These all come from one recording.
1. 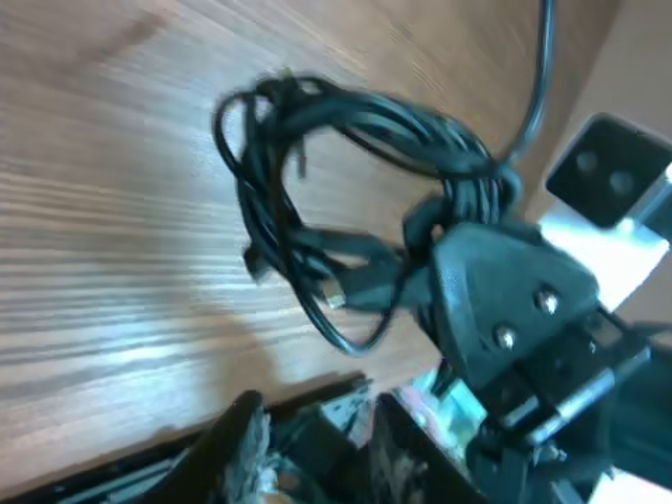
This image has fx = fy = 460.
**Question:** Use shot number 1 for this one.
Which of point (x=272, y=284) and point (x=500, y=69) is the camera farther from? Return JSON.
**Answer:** {"answer": "point (x=500, y=69)"}

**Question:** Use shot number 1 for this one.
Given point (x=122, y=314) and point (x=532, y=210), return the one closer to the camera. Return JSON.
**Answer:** {"answer": "point (x=122, y=314)"}

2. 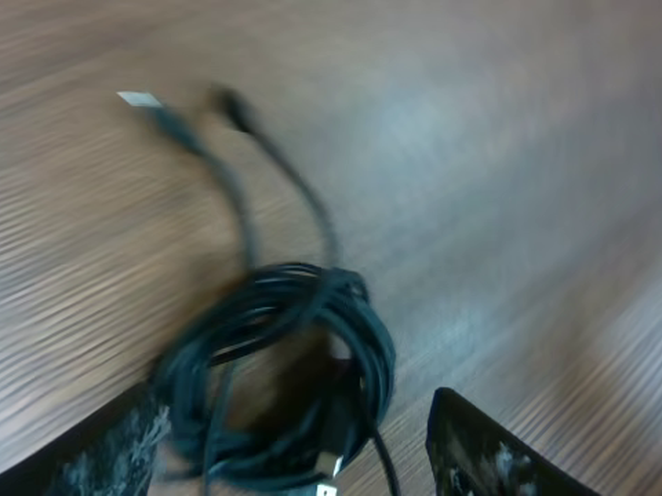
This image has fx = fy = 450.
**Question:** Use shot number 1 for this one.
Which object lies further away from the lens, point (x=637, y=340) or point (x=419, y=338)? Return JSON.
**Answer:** {"answer": "point (x=419, y=338)"}

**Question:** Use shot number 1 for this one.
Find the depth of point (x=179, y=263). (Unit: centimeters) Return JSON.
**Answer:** {"answer_cm": 32.3}

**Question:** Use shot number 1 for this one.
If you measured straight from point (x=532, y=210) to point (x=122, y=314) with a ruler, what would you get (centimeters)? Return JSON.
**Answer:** {"answer_cm": 77.8}

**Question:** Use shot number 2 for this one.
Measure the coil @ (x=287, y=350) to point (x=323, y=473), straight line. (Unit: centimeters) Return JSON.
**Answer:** {"answer_cm": 4.9}

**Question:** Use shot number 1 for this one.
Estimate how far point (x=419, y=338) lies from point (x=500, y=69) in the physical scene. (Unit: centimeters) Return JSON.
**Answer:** {"answer_cm": 41.1}

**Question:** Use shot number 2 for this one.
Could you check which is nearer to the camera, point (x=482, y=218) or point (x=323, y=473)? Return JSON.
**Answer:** {"answer": "point (x=323, y=473)"}

